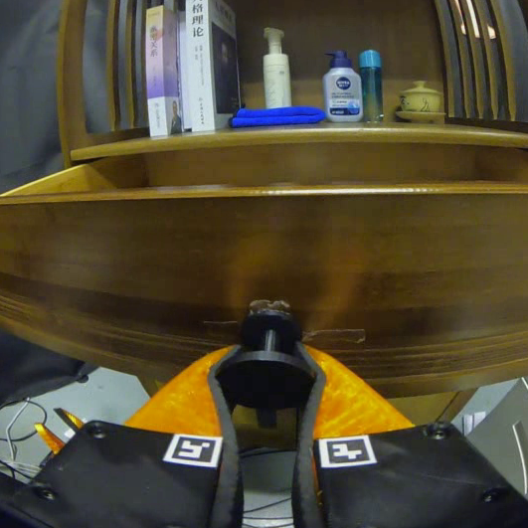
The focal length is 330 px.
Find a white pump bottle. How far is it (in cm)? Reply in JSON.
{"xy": [276, 70], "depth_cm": 47.6}
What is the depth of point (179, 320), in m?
0.166
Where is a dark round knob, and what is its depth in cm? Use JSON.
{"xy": [268, 367], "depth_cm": 11.4}
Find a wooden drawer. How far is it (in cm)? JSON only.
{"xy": [318, 268], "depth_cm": 14.8}
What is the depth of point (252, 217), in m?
0.141
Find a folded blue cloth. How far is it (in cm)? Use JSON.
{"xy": [276, 116], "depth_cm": 45.4}
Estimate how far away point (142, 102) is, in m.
0.456
